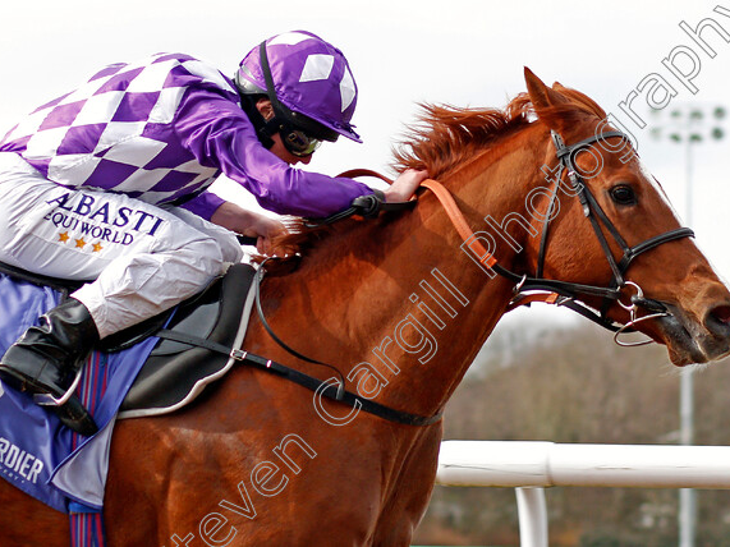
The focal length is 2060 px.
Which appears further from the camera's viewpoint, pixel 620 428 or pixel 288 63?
pixel 620 428

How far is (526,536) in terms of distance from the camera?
26.0 feet

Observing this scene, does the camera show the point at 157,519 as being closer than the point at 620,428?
Yes

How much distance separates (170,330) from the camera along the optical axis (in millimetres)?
5898

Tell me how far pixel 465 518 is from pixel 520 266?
174 ft

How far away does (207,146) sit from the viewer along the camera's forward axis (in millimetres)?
5920

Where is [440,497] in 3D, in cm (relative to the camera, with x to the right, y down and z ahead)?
(213, 634, 5816)

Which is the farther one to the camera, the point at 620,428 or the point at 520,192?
the point at 620,428

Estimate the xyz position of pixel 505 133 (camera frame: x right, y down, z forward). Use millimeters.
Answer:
(438, -436, 6410)

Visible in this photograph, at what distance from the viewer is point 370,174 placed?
677cm

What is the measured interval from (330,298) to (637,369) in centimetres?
5783

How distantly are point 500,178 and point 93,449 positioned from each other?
1.46 meters

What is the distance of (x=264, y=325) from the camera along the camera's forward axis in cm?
598

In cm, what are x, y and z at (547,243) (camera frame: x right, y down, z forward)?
(52, -9, 591)

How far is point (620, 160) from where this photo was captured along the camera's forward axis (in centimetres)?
593

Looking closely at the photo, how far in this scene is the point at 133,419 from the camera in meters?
5.71

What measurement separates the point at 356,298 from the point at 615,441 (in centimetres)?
5430

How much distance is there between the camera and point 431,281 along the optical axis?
5.99 meters

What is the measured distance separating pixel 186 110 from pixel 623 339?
4.89 feet

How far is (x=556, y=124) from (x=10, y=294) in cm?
169

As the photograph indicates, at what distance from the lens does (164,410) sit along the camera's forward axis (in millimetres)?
5664
